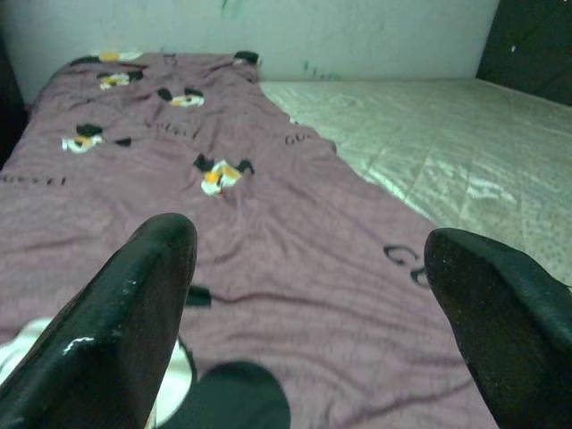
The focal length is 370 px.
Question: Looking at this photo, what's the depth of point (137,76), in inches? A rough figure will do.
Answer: 42 in

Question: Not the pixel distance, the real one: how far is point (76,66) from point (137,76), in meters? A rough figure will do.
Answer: 0.19 m

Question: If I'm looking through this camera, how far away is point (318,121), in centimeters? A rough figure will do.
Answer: 100 cm

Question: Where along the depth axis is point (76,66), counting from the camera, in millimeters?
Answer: 1092 mm

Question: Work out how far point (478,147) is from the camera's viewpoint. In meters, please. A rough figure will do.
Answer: 0.90 m

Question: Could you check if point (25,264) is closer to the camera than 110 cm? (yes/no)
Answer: yes

